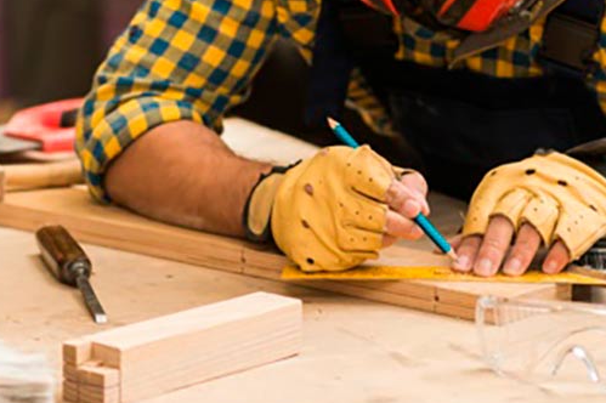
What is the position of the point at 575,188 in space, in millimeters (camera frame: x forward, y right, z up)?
(2205, 344, 16)

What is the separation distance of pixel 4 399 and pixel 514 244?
0.78 meters

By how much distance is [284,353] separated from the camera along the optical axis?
187 centimetres

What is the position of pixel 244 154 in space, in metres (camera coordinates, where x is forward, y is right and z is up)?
(2.80, -0.09, 0.07)

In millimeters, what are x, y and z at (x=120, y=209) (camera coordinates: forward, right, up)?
(2493, -260, -11)

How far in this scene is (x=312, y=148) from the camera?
114 inches

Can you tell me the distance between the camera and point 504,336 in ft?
6.19

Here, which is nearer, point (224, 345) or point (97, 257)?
point (224, 345)

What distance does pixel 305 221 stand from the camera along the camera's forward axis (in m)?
2.14

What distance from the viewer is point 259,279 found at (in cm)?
223

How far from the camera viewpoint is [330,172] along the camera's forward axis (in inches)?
85.1

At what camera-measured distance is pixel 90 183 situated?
8.33 ft

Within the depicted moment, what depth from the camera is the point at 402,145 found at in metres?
2.81

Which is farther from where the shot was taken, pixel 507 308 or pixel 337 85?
pixel 337 85

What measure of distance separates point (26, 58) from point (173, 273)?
4.17 metres

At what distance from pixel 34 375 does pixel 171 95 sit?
107 cm

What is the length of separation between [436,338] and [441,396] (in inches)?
7.8

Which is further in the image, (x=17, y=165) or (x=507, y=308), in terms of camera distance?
(x=17, y=165)

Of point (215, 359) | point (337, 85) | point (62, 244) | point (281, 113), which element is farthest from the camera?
point (281, 113)

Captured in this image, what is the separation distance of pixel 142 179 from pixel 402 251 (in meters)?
0.44

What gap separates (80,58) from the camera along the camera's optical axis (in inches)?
249

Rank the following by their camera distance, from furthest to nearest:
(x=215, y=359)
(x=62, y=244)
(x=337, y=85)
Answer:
(x=337, y=85), (x=62, y=244), (x=215, y=359)

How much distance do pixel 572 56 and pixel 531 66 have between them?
0.09 m
